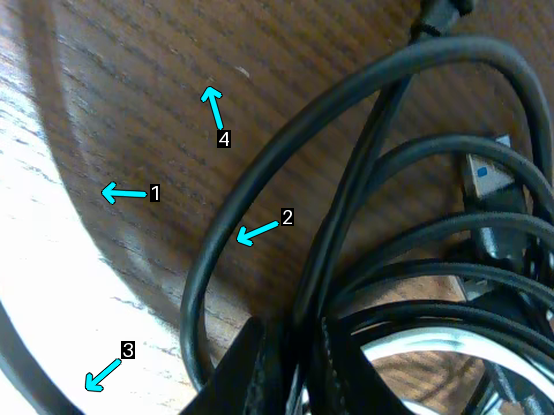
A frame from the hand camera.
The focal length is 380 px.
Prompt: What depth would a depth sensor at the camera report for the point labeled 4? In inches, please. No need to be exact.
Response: 3

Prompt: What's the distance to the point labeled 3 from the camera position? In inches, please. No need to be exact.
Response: 4

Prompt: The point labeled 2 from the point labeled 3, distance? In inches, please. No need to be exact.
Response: 2

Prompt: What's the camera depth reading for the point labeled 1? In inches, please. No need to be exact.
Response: 3

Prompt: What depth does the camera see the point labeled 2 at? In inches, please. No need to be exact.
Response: 3

